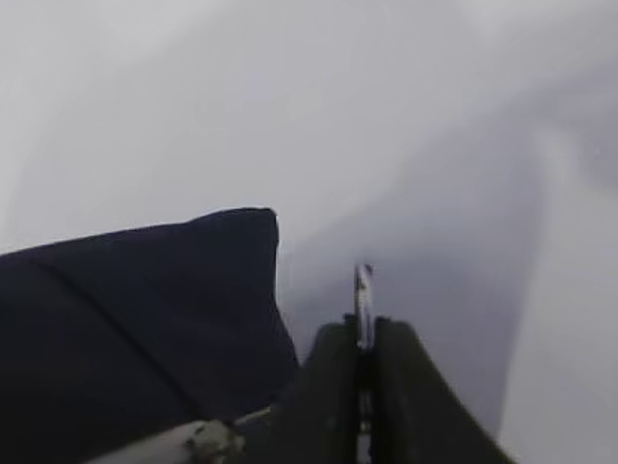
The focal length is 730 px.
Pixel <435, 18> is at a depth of 305 mm.
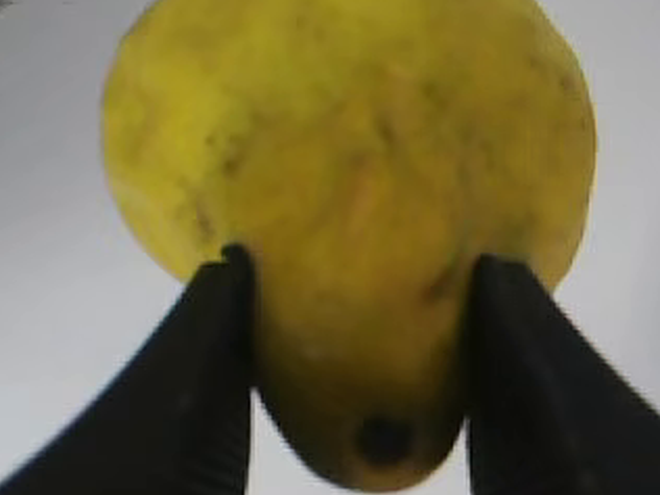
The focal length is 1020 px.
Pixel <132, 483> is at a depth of 78 mm.
